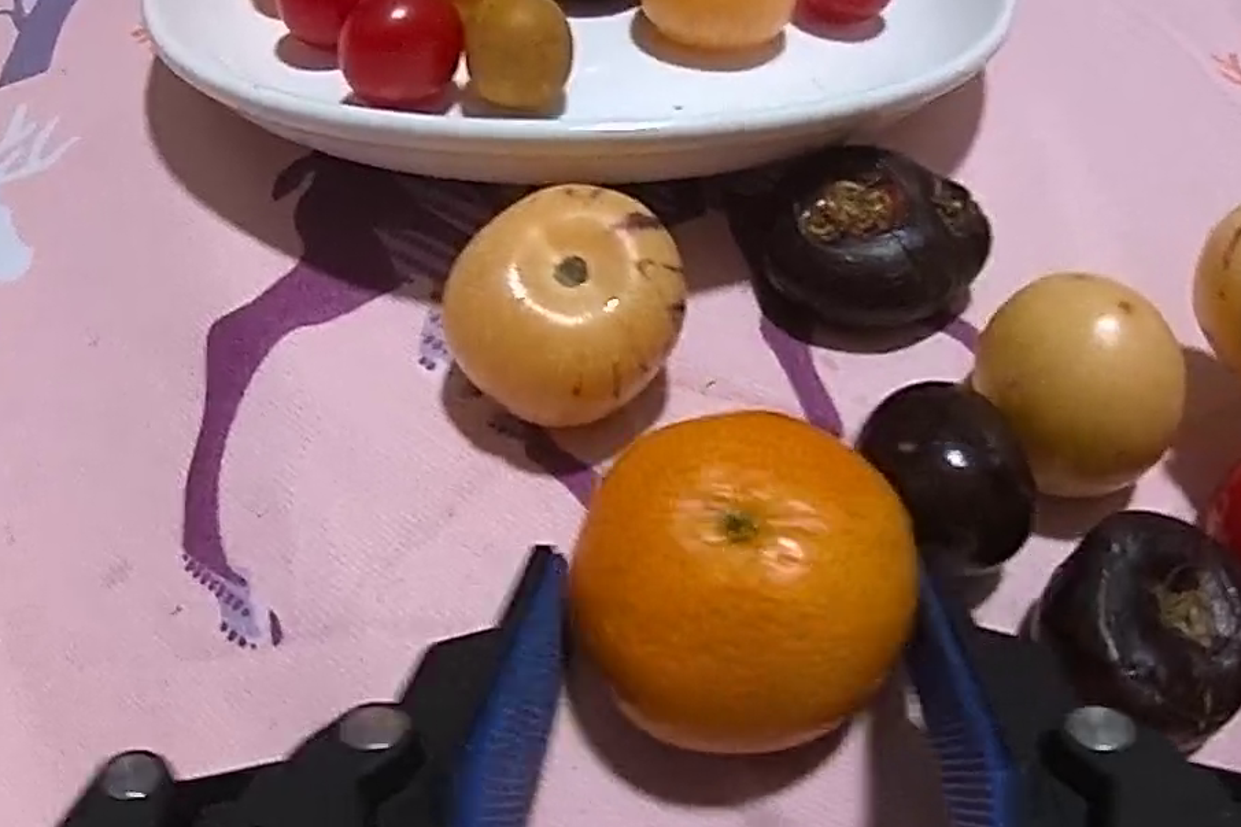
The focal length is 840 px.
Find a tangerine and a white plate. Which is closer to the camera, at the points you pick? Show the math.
Tangerine: pixel (748, 568), depth ≈ 9.5 cm
White plate: pixel (786, 115), depth ≈ 15.1 cm
Comparison: 9.5 < 15.1
Closer: tangerine
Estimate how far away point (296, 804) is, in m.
0.06
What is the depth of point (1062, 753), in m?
0.07
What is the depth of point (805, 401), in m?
0.16
